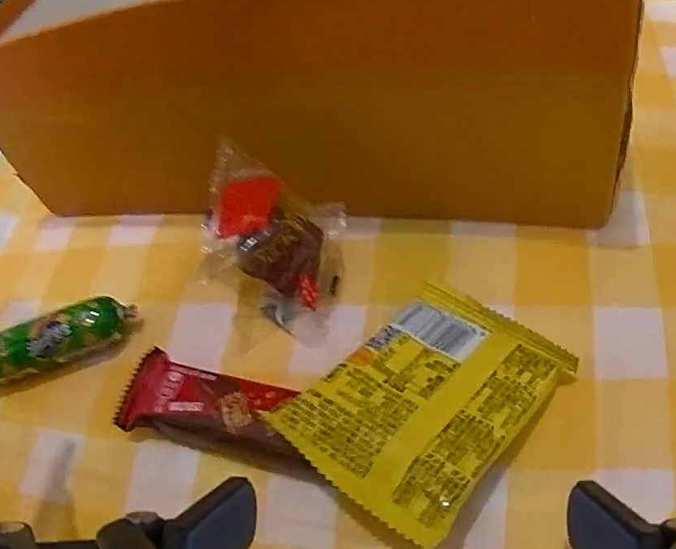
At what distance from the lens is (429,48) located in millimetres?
189

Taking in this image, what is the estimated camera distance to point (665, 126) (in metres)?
0.264

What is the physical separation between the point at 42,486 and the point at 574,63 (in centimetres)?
25.8

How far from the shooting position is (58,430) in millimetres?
240

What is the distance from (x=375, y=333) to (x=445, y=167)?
69 millimetres

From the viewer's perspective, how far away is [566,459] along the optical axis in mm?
184

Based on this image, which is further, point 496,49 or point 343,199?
point 343,199

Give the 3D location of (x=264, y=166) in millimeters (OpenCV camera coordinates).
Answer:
(-31, -45, 253)

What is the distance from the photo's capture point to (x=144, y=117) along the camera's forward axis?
0.244 meters

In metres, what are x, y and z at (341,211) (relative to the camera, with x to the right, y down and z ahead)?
(0.001, -0.027, 0.265)

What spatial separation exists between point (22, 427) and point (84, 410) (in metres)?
0.037

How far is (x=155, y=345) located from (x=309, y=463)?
9.5cm

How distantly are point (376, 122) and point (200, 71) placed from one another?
6.9 cm

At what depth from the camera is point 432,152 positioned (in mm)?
227

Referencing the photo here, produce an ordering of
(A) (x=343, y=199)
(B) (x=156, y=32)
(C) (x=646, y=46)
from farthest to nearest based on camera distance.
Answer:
1. (C) (x=646, y=46)
2. (A) (x=343, y=199)
3. (B) (x=156, y=32)

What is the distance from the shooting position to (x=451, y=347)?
0.659 feet

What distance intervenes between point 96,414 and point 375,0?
192mm

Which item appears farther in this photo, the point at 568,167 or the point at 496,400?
the point at 568,167

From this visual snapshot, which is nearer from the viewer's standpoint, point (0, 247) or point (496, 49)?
point (496, 49)

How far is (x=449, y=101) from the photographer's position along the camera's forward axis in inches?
8.05

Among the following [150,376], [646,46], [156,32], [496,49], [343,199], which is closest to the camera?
[496,49]

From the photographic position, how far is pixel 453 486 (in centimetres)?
16.6

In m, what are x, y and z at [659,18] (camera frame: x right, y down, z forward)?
(0.194, -0.168, 0.323)
